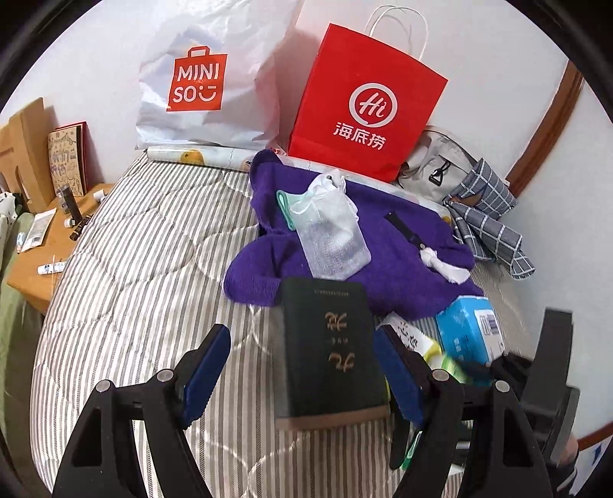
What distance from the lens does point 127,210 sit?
248 mm

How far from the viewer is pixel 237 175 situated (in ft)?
1.15

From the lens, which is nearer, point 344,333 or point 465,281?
point 344,333

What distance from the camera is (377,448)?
0.17m

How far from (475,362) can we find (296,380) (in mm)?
202

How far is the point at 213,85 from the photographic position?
236mm

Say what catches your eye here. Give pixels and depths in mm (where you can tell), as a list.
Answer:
- white mesh pouch (330, 234)
- white Miniso bag (207, 77): 226 mm
- dark green book (333, 353): 160 mm
- wooden side table (45, 248)
- knotted white cloth (446, 266): 307 mm
- purple knit garment (387, 245): 343 mm

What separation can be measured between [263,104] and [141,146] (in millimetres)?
227

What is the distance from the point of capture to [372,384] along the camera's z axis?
153mm

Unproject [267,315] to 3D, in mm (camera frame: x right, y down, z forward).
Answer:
(-36, 49, 232)

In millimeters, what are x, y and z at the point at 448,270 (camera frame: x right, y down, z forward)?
(215, 6, 301)

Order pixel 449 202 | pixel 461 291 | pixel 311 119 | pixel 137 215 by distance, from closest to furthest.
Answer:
pixel 137 215
pixel 461 291
pixel 311 119
pixel 449 202

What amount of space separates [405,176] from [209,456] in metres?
0.59

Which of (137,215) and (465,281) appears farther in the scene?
(465,281)

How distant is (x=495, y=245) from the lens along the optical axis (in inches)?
13.45

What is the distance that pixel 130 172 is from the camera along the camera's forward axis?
28.6cm

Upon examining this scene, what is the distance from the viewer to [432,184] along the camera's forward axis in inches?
17.13

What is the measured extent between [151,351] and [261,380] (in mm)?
107
